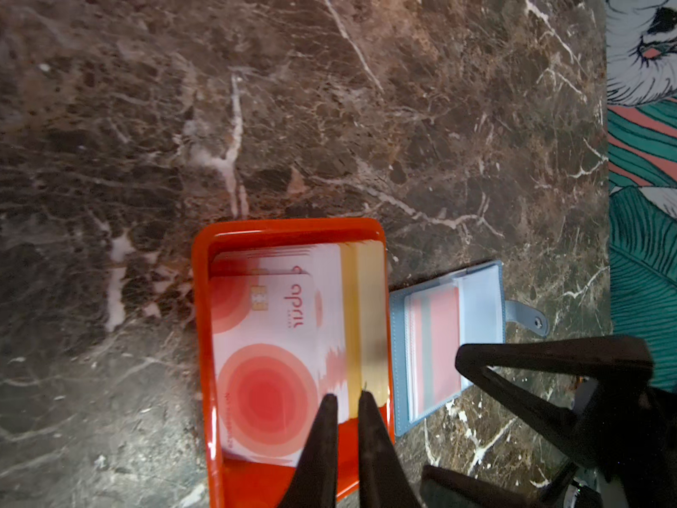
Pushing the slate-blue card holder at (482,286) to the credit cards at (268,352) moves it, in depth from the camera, closer
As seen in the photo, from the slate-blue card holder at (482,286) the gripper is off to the left.
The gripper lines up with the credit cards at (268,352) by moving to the left.
